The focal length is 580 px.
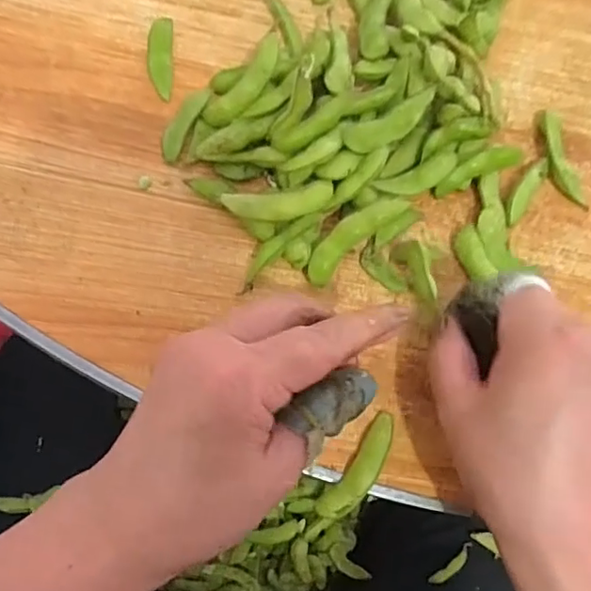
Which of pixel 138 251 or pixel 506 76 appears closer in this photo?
pixel 138 251

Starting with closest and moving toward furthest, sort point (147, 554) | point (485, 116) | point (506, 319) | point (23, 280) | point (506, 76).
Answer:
point (147, 554), point (506, 319), point (23, 280), point (485, 116), point (506, 76)

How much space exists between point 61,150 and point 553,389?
256mm

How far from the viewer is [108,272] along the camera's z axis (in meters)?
0.288

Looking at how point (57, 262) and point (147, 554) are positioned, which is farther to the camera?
point (57, 262)

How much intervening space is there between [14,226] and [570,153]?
30.4 centimetres

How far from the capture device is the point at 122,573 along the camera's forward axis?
197 millimetres

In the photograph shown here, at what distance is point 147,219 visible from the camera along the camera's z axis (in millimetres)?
300

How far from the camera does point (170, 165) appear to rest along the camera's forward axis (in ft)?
1.022

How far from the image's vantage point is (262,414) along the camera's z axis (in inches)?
7.89

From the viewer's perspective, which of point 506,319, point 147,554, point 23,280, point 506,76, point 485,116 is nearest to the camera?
point 147,554

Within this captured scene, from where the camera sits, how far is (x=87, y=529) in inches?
7.74

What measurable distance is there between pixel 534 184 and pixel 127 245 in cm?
21.7

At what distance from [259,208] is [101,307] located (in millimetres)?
92

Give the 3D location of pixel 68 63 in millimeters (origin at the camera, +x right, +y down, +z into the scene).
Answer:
(-121, -118, 318)

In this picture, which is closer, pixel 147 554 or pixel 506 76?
pixel 147 554

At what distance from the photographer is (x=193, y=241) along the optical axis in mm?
301

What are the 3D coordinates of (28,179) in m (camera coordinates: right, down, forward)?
(-0.136, -0.057, 0.293)

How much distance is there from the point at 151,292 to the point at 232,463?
0.123 meters

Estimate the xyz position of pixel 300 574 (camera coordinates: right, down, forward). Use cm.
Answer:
(0.4, 23.9, 46.2)

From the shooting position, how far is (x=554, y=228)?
1.123 ft

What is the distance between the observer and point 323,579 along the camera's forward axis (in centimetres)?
48.2

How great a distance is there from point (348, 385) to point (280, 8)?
219mm
